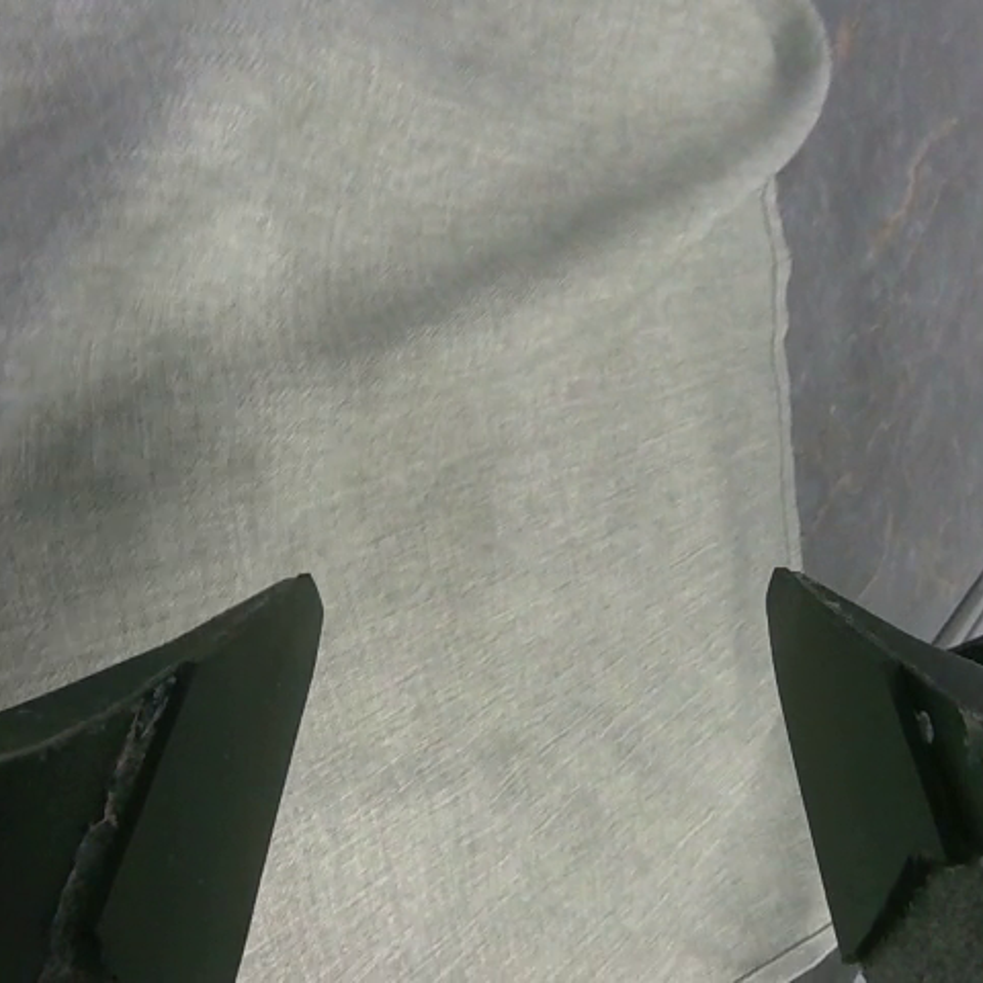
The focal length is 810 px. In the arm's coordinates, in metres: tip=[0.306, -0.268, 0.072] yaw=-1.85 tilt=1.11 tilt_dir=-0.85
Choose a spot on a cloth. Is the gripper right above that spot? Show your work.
Cloth: at (386, 297)
Where the gripper would land: (349, 568)
Error right in the image ≈ 0.009 m
Error up in the image ≈ 0.066 m
Image right, in the arm's axes = (cos(yaw), sin(yaw)) = (cos(-1.85), sin(-1.85)) = (-0.276, -0.961)
Image up, in the arm's axes = (-sin(yaw), cos(yaw)) = (0.961, -0.276)
Move = error right * image right + error up * image up = 0.009 * (-0.276, -0.961) + 0.066 * (0.961, -0.276) = (0.061, -0.027) m
New position = tip + move = (0.306, -0.268) + (0.061, -0.027) = (0.367, -0.295) m
Distance to move = sqrt(0.061^2 + (-0.027)^2) = 0.067 m
Lined up (within 0.02 m)? 0.067 >= 0.02, so no
